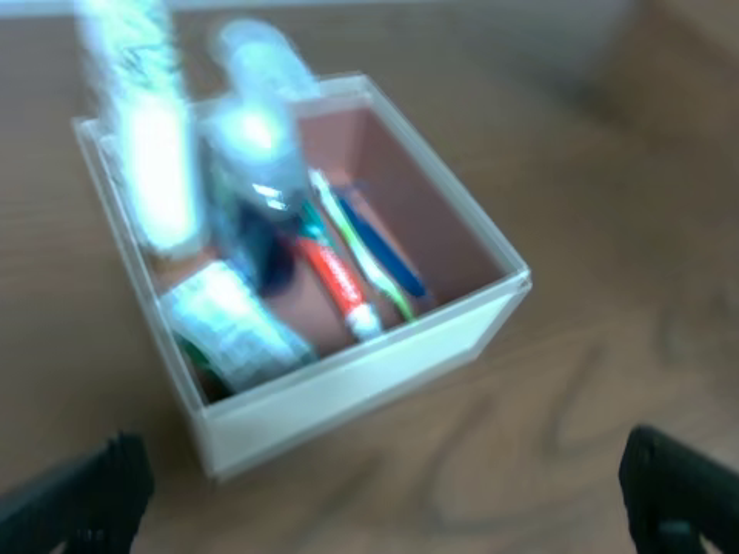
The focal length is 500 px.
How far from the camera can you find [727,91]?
673 mm

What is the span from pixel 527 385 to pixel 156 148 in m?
0.273

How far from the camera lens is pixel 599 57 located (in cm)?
65.3

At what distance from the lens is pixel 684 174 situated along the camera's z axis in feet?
1.748

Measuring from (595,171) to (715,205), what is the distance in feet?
0.440

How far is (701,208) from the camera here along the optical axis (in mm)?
503

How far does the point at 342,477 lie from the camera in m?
0.284

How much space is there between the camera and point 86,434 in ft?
0.890

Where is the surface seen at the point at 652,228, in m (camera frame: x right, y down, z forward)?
(0.268, -0.046, 0.469)

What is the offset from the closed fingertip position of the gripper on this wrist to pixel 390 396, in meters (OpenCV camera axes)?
(0.013, 0.042, 0.224)

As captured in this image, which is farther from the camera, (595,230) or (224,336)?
(595,230)

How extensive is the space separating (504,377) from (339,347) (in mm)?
115

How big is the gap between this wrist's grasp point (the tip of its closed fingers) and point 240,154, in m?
0.201

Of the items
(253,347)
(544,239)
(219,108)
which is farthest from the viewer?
(544,239)

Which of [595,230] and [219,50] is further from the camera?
[219,50]

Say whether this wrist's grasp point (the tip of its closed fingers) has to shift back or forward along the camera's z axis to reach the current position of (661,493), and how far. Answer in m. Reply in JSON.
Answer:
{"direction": "back", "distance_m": 0.025}

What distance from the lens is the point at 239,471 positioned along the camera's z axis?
0.903 feet

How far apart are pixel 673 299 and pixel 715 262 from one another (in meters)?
0.082

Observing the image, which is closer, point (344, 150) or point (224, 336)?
point (224, 336)

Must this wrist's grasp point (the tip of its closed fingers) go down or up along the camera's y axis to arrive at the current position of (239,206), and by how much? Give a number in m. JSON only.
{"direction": "up", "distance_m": 0.073}

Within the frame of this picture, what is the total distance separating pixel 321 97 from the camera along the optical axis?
339 millimetres

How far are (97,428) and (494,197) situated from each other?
13.89 inches

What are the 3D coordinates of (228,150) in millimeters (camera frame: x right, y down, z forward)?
(-73, -66, 259)

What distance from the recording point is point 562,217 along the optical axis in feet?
1.488

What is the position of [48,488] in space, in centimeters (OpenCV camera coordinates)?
(-4.5, 3.0, 7.0)

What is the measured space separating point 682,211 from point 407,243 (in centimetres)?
31.0

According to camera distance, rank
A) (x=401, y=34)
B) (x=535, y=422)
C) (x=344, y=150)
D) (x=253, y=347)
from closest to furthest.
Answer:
(x=253, y=347) < (x=535, y=422) < (x=344, y=150) < (x=401, y=34)
